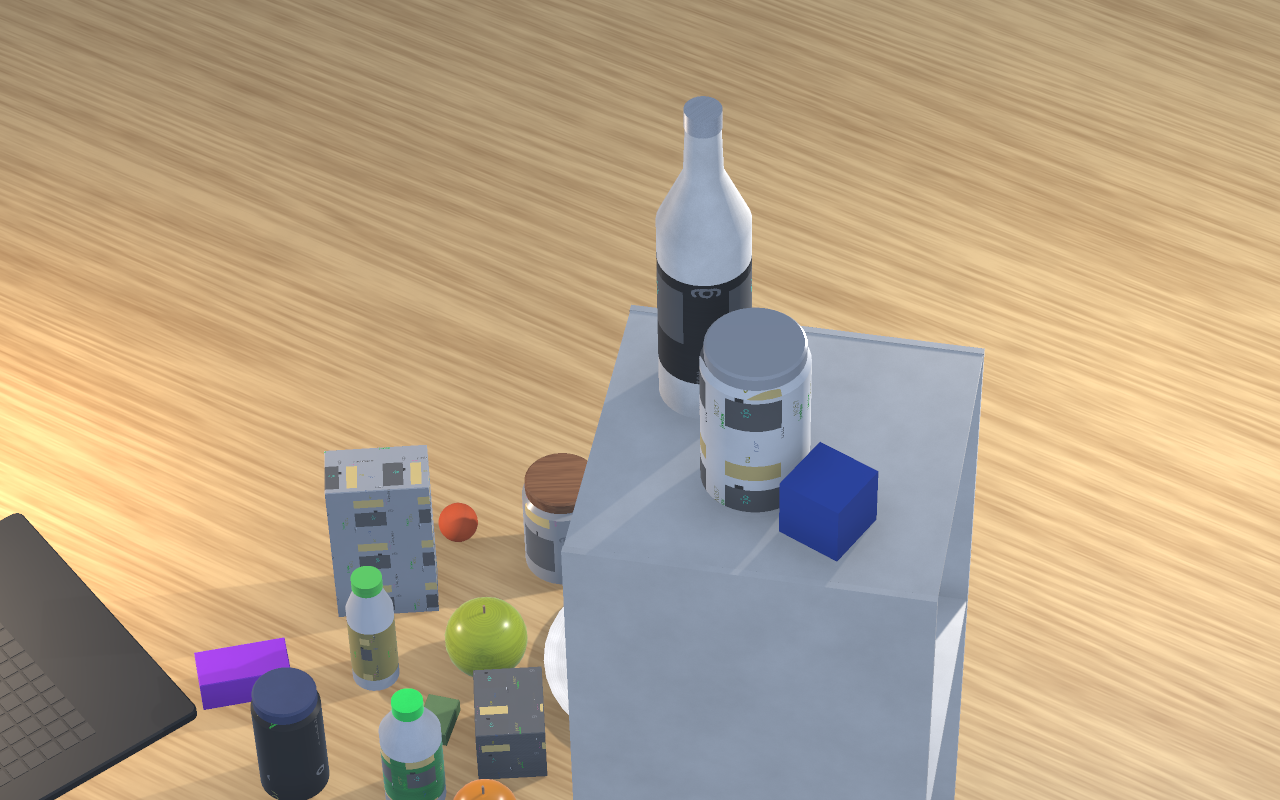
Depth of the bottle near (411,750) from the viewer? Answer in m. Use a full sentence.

Along the camera's viewing axis, the bottle near (411,750) is 3.50 metres out.

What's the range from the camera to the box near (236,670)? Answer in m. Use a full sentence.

The range from the camera to the box near (236,670) is 3.65 metres.

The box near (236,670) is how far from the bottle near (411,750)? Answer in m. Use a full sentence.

The box near (236,670) lies at a distance from the bottle near (411,750) of about 0.24 metres.

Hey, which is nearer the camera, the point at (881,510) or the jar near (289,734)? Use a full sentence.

Between the jar near (289,734) and the point at (881,510), the nearer to the camera turns out to be the point at (881,510).

